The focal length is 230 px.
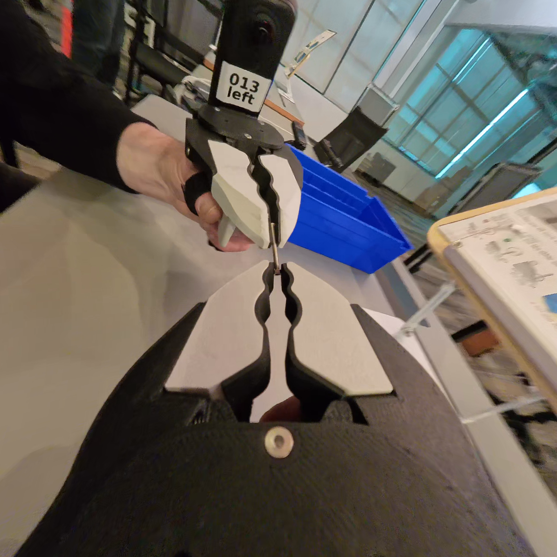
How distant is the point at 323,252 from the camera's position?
478 millimetres

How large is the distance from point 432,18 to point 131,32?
4524 mm

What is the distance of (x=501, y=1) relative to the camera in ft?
9.624

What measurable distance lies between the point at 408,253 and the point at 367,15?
154.73 inches

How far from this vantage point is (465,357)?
2236 millimetres

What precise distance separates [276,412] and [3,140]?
2.678ft

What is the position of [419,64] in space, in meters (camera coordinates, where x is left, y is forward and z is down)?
(-2.452, 4.068, -3.729)

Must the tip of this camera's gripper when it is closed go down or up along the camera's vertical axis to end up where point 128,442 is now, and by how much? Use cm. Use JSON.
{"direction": "down", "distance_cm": 4.5}

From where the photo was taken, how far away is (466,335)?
66.76 inches

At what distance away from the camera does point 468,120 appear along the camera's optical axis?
4803mm

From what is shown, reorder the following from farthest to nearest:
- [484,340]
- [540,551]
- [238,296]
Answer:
[484,340], [540,551], [238,296]

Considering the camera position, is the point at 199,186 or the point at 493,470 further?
the point at 493,470

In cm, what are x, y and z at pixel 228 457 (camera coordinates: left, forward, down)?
(1.0, 4.8, 3.7)

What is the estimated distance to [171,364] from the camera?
71 mm

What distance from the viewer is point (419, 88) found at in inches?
172.19

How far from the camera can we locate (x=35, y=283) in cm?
19.8

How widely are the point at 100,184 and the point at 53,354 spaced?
0.757 feet

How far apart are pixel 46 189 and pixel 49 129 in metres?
0.066

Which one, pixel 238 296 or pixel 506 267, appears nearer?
pixel 238 296

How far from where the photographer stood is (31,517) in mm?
127

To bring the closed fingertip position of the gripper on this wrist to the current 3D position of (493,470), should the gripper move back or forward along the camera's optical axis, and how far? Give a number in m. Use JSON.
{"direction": "forward", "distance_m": 0.188}

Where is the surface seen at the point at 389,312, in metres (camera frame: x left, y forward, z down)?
(-0.225, 0.472, 0.069)

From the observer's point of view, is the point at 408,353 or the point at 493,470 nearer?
the point at 408,353

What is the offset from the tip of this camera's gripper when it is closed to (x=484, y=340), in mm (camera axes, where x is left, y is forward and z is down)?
(-1943, 2059, 589)

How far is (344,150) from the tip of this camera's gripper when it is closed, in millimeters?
1371

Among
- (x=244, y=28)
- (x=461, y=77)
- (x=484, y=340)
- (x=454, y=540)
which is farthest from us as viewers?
(x=461, y=77)

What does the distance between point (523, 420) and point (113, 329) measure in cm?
242.1
